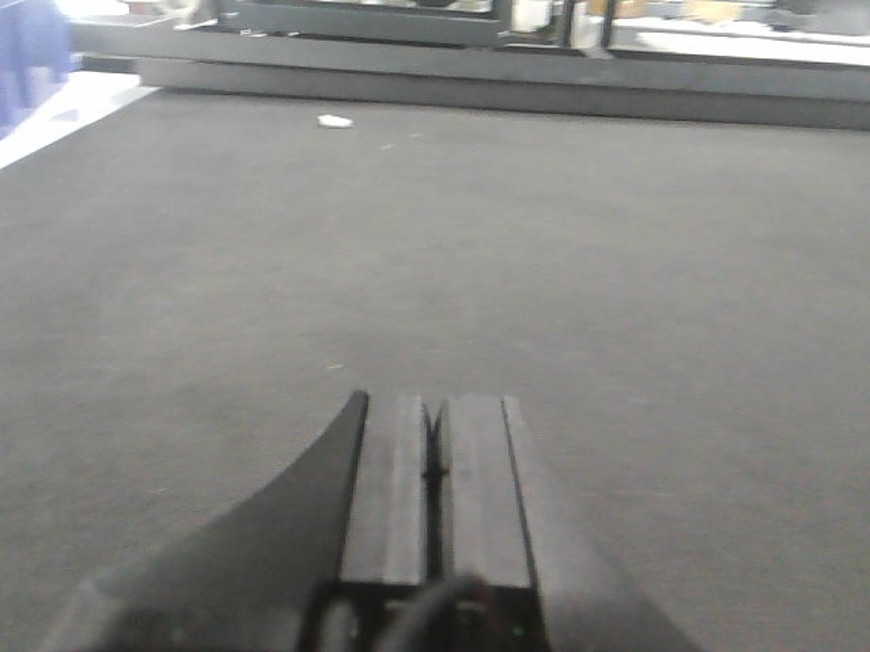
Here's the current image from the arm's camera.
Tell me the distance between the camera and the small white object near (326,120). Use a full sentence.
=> The small white object near (326,120) has a depth from the camera of 889 millimeters.
